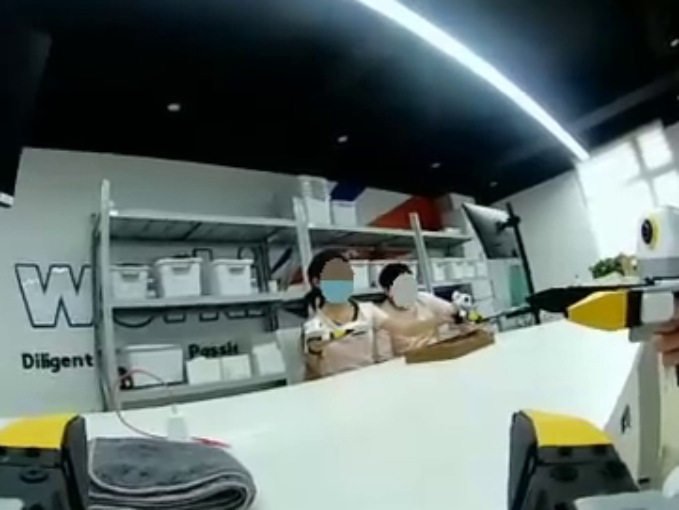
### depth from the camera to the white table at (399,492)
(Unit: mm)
342mm

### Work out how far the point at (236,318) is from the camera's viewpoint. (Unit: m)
3.190m

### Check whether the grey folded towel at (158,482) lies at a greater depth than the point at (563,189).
no

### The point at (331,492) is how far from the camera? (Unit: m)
0.368m

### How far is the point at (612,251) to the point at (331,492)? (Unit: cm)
558.9cm

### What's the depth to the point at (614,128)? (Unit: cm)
424.6cm

